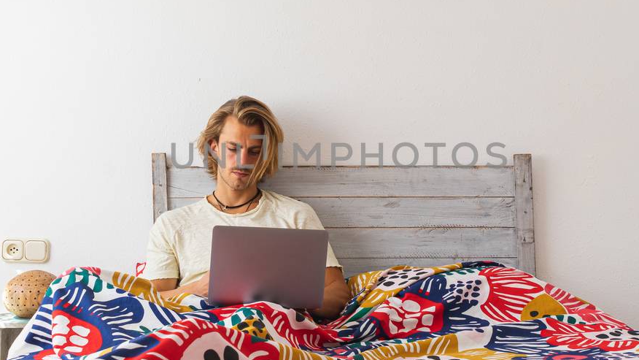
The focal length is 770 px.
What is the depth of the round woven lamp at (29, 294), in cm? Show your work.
Edge pixels: (42, 270), (16, 316)
True span: about 16.5 cm
Apparent span = sqrt((42 - 16)^2 + (316 - 270)^2) = 53 px
Depth = focal length * true span / apparent span = 770 * 16.5 / 53 = 239.7 cm
